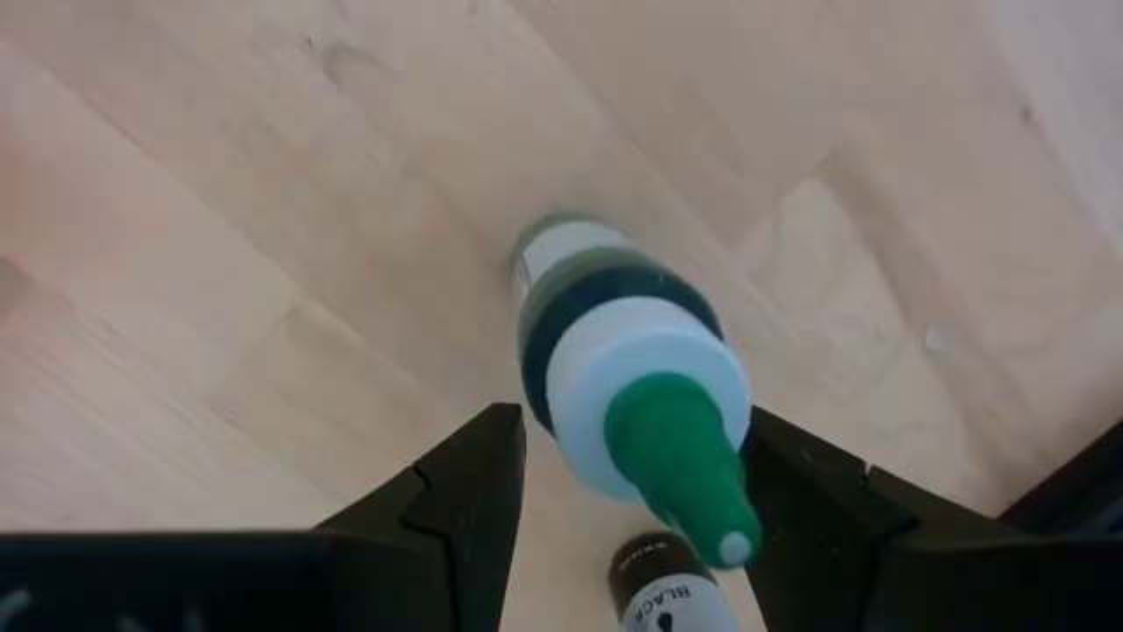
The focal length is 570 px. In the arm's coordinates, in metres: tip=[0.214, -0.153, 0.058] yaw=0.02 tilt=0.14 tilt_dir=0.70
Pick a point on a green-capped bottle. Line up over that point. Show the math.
Green-capped bottle: pixel (616, 343)
Spot straight below the gripper: (618, 415)
Gap right in the image ≈ -0.007 m
Gap up in the image ≈ 0.023 m
Image right, in the arm's axes = (cos(yaw), sin(yaw)) = (cos(0.02), sin(0.02)) = (1.000, 0.020)
Image up, in the arm's axes = (-sin(yaw), cos(yaw)) = (-0.020, 1.000)
Move = gap right · image right + gap up · image up = -0.007 · (1.000, 0.020) + 0.023 · (-0.020, 1.000) = (-0.007, 0.023) m
Goal = tip + move = (0.214, -0.153) + (-0.007, 0.023) = (0.207, -0.130) m
Length of the move = √((-0.007)² + 0.023²) = 0.024 m
Lined up before moving (within 0.02 m)? 0.024 ≥ 0.02, so no
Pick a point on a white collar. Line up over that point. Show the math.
White collar: pixel (607, 395)
Spot straight below the gripper: (618, 415)
Gap right in the image ≈ -0.008 m
Gap up in the image ≈ 0.016 m
Image right, in the arm's axes = (cos(yaw), sin(yaw)) = (cos(0.02), sin(0.02)) = (1.000, 0.020)
Image up, in the arm's axes = (-sin(yaw), cos(yaw)) = (-0.020, 1.000)
Move = gap right · image right + gap up · image up = -0.008 · (1.000, 0.020) + 0.016 · (-0.020, 1.000) = (-0.008, 0.016) m
Goal = tip + move = (0.214, -0.153) + (-0.008, 0.016) = (0.206, -0.137) m
Length of the move = √((-0.008)² + 0.016²) = 0.018 m
Lined up before moving (within 0.02 m)? 0.018 < 0.02, so yes
